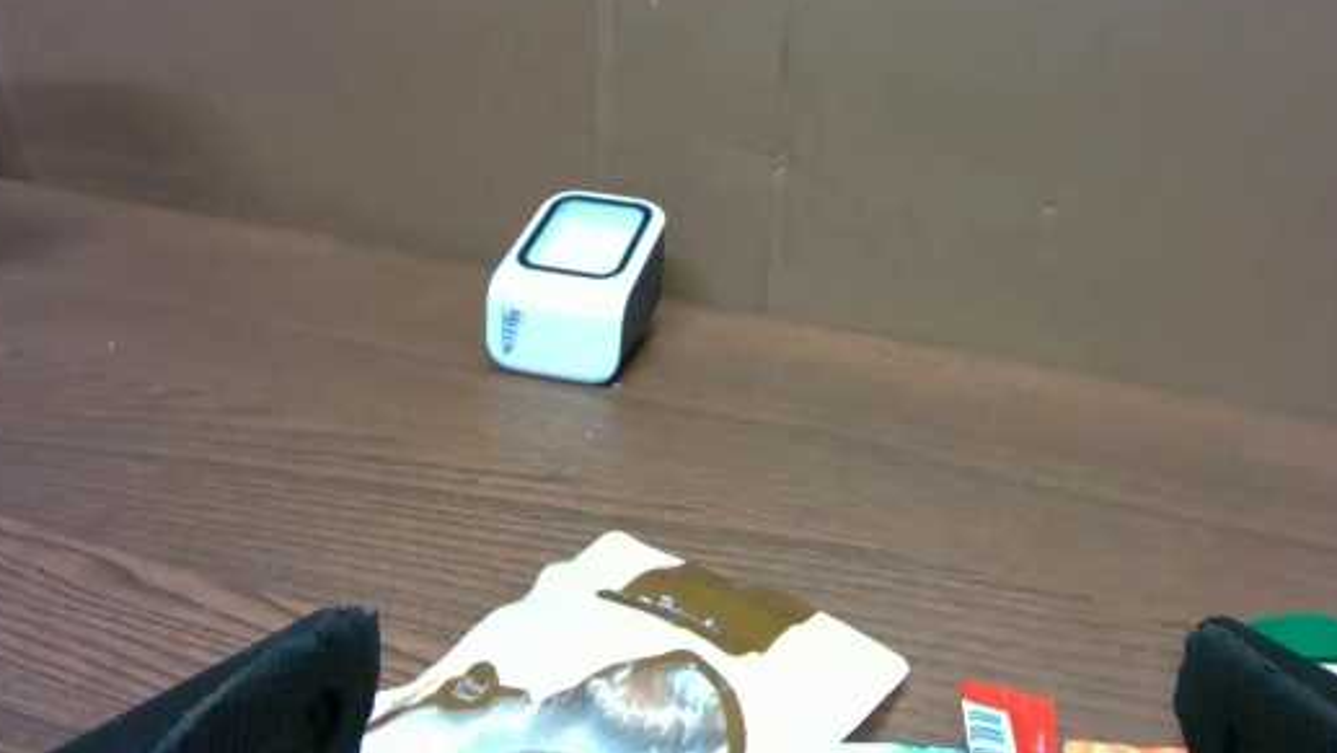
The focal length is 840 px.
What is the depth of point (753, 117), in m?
0.598
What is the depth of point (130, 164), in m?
0.778
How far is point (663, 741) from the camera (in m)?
0.273
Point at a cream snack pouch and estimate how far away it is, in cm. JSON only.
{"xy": [647, 692], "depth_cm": 28.4}
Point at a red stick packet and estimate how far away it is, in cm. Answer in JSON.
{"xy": [1009, 725], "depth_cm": 27.5}
